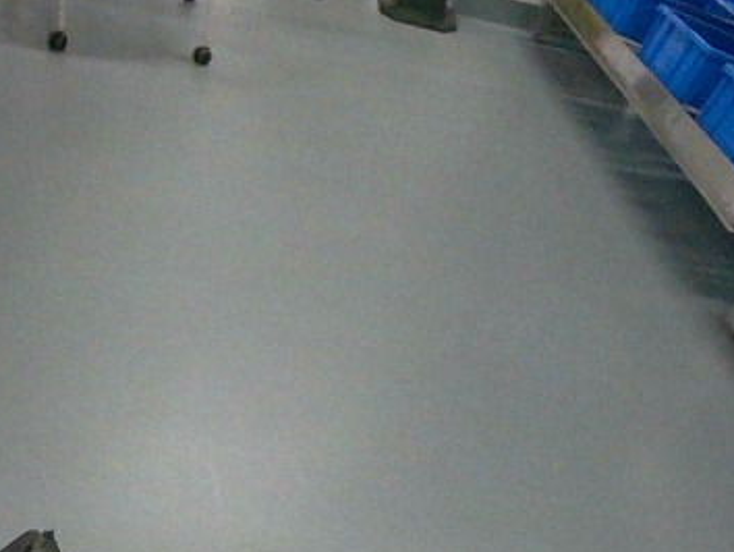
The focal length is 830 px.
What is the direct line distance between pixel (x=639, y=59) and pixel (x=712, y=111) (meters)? 0.44
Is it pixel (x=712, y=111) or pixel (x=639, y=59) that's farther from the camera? pixel (x=639, y=59)
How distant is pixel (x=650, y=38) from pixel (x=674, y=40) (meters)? 0.13
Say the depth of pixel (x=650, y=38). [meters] 2.66
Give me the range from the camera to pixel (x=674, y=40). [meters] 2.54
